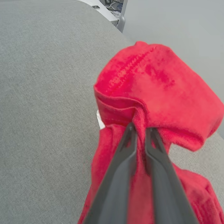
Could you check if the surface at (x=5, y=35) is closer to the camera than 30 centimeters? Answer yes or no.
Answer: No
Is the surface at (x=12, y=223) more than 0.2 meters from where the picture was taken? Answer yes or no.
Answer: Yes
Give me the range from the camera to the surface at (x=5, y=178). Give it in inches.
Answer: 11.2 inches
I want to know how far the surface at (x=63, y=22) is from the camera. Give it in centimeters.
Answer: 50.9 centimeters
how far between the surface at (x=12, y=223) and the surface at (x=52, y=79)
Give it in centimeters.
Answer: 27.2 centimeters
